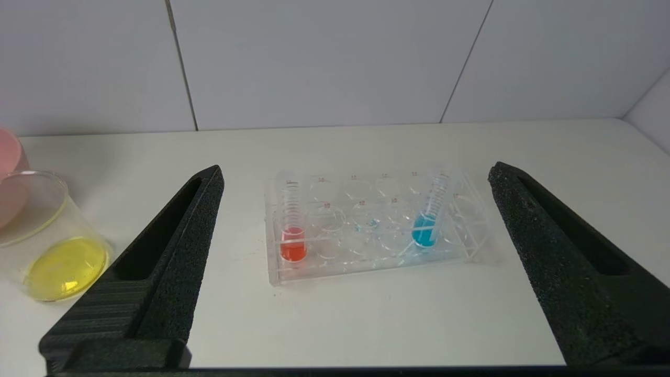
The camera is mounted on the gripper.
[INFO] the spot at (212, 288)-the spot at (255, 48) closer to camera: spot at (212, 288)
[INFO] depth to the spot at (306, 264) (centimetres): 37.4
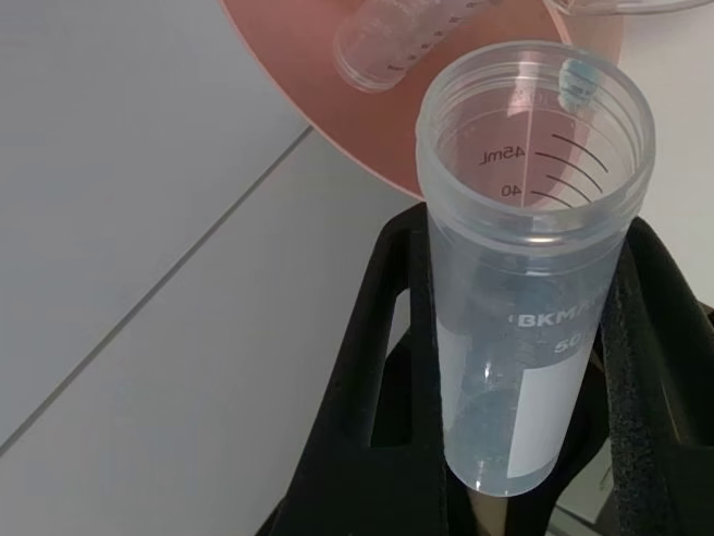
[INFO] depth to the spot at (254, 128) (centimetres): 40.9
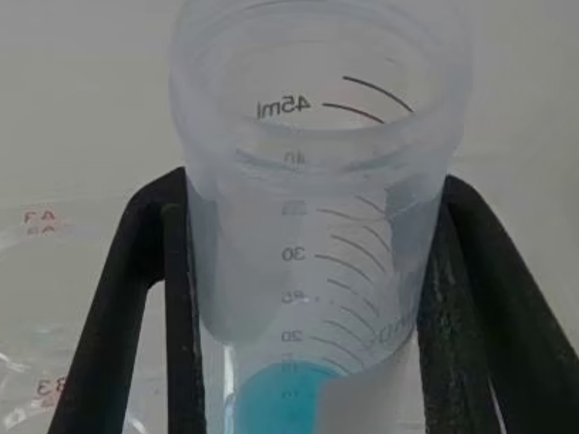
[INFO] depth to the spot at (485, 67) (centimetres): 33.2
